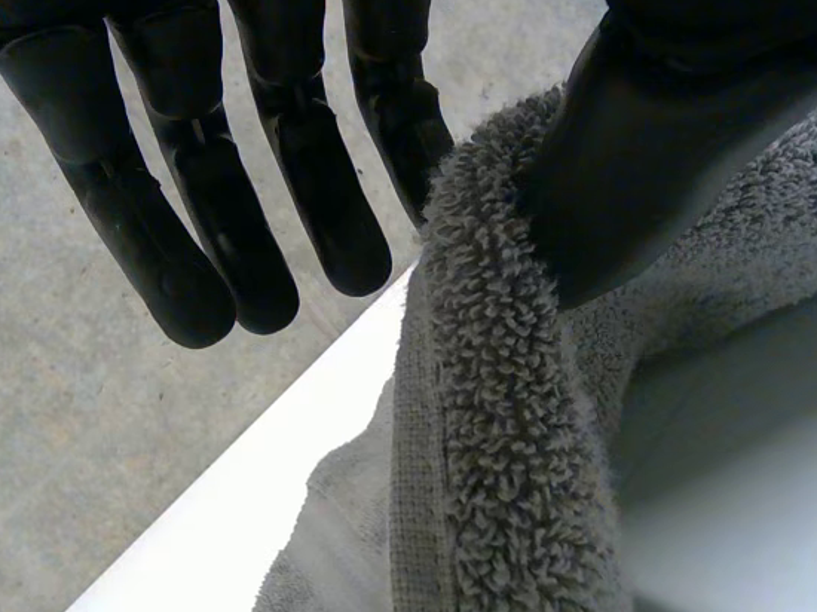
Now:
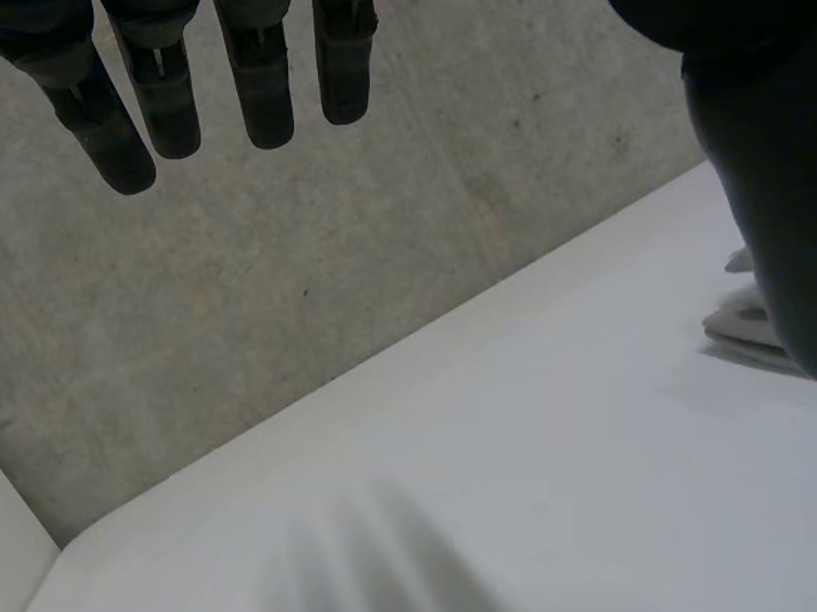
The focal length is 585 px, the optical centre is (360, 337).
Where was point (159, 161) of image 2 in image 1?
out of view
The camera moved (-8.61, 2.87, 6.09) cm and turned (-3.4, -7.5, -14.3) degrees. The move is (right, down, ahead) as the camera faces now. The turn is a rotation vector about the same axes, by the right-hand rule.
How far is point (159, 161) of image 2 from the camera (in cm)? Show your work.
Same point in image 1: out of view, so can't triangulate
Depth ≈ 58.2 cm
